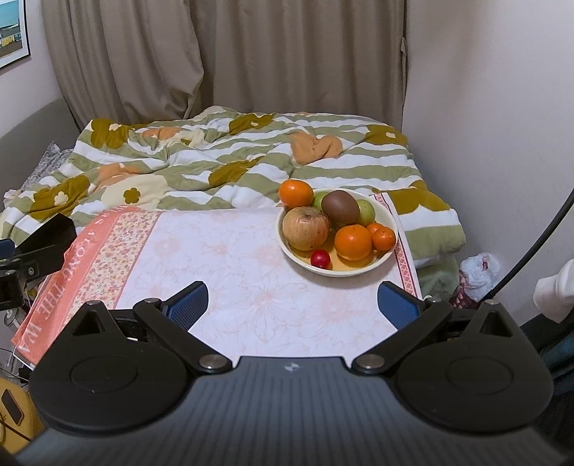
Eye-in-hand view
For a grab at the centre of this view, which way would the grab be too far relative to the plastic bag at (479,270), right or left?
Left

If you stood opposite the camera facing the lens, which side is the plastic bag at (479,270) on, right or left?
Left

